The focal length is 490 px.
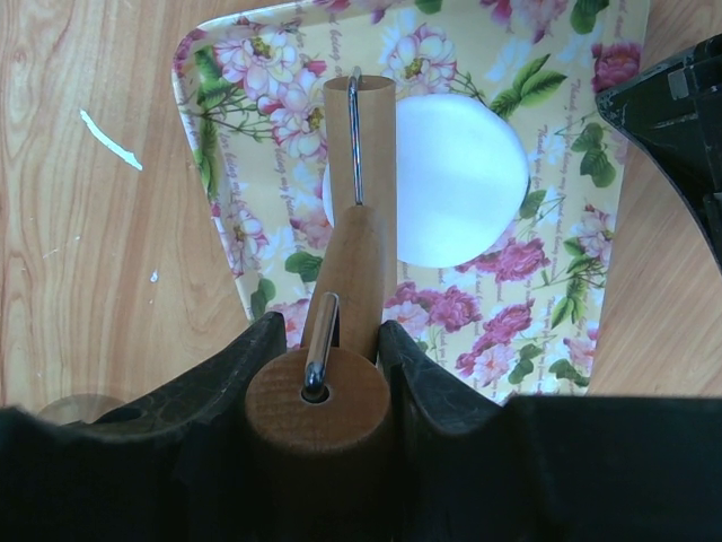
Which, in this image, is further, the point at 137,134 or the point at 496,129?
the point at 496,129

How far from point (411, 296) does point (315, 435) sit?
0.670 feet

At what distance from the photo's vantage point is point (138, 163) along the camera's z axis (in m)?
0.218

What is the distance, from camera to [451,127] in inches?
8.97

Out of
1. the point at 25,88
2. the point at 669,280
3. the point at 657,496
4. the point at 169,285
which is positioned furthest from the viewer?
the point at 669,280

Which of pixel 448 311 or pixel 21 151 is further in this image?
pixel 448 311

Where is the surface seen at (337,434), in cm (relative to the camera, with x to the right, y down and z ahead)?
(-0.4, 3.0, 8.9)

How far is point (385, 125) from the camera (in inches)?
7.36

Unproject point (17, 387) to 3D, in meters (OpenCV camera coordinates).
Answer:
(-0.193, 0.066, 0.265)

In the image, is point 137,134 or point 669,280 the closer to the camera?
point 137,134

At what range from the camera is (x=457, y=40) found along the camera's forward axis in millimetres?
220

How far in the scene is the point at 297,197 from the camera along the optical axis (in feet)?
0.788

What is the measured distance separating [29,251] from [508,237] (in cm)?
25.2

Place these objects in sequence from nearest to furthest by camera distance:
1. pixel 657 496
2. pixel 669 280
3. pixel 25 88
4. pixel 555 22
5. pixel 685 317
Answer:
pixel 657 496
pixel 25 88
pixel 555 22
pixel 669 280
pixel 685 317

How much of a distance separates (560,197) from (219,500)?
0.254 meters

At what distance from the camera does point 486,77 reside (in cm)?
23.2

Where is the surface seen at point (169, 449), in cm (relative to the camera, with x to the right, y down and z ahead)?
(-2.4, 2.2, 6.0)

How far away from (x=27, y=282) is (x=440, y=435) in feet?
0.813

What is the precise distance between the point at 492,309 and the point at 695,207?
13.3 cm

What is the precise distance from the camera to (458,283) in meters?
0.292

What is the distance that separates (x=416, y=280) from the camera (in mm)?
283

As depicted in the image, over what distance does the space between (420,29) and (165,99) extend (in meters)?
0.116

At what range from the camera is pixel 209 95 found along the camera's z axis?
0.208m
